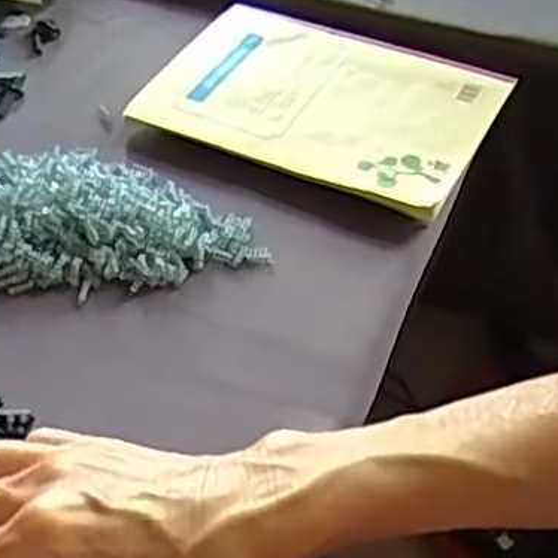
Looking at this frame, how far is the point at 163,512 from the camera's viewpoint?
30.8cm

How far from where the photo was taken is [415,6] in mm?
623

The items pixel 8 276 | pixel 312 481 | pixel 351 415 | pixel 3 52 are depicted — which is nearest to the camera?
pixel 312 481

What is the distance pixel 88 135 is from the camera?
22.57 inches

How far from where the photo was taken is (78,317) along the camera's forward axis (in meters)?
0.460

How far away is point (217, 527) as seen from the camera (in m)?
0.306

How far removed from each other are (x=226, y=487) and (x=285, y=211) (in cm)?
22.0

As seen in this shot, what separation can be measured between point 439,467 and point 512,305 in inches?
25.23

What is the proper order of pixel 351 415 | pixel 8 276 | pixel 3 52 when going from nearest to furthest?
pixel 351 415, pixel 8 276, pixel 3 52

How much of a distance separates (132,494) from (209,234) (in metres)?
0.201

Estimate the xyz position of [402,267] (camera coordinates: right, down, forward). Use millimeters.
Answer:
(64, -6, 470)

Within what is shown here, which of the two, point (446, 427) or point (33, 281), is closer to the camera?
point (446, 427)

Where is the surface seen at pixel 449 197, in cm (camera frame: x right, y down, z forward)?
(9.4, -4.5, 49.1)

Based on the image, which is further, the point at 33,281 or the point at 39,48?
the point at 39,48

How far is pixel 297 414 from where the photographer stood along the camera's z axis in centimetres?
41.7

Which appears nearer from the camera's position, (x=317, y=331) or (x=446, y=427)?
(x=446, y=427)

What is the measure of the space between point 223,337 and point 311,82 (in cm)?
19.7

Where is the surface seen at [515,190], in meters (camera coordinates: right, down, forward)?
(0.173, -0.065, 0.653)

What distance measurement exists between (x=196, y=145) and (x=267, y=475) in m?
0.268

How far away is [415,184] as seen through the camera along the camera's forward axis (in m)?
0.500

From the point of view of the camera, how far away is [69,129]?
576 mm

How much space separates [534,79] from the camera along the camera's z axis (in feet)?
1.862

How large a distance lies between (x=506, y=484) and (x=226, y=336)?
0.572ft
